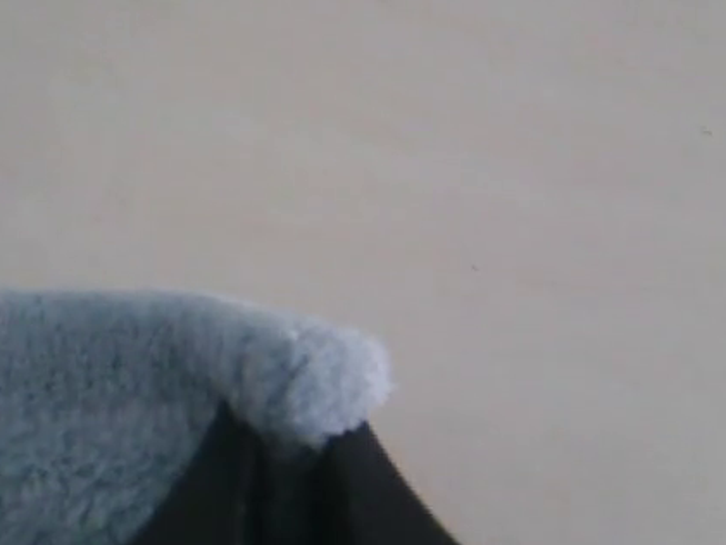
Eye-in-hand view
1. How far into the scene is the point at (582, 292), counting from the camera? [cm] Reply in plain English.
32.2cm from the camera.
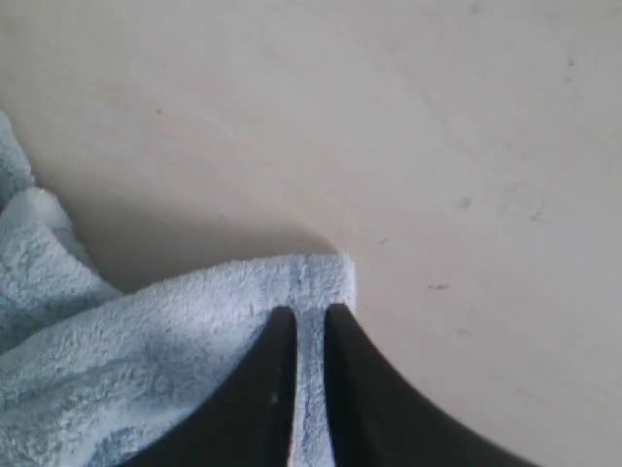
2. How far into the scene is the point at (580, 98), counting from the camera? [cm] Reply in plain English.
17.3cm from the camera.
